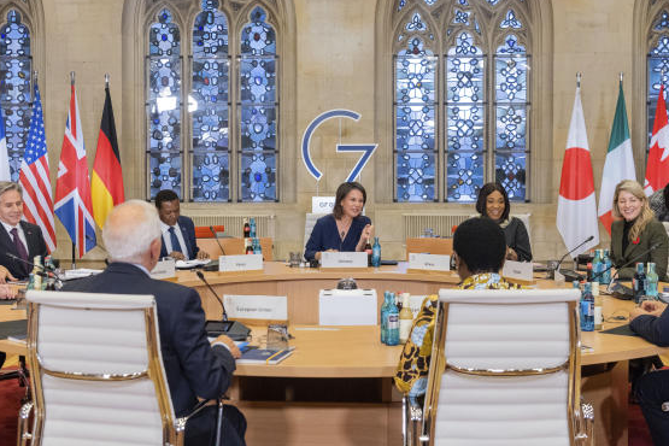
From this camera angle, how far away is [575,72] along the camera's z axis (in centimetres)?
961

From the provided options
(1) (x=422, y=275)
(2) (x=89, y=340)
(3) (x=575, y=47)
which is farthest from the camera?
(3) (x=575, y=47)

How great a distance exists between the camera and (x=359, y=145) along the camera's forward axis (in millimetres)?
9529

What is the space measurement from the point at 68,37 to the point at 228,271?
585 cm

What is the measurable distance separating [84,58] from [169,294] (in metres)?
8.01

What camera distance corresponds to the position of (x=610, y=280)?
183 inches

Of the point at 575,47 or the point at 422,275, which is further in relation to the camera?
the point at 575,47

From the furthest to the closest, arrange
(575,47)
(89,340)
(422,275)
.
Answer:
1. (575,47)
2. (422,275)
3. (89,340)

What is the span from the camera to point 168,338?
2.46m

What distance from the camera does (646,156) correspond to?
9901 mm

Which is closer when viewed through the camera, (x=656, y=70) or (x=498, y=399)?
(x=498, y=399)

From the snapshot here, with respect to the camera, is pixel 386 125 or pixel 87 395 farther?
pixel 386 125

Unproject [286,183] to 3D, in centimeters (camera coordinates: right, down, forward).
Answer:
(-58, -47, 1015)

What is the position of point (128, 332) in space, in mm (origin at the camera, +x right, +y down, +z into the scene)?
(-567, 300, 2345)

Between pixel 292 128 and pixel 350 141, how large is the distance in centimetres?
73

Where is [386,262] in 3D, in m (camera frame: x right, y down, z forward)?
(0.35, 0.26, 5.67)

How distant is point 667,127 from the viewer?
8866 mm

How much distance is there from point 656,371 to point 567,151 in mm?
5877

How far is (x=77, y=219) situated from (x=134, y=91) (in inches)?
85.0

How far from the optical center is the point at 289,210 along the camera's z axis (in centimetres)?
993

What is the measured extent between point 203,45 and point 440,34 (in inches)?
112

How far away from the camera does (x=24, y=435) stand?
2604mm

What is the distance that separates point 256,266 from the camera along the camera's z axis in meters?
5.13
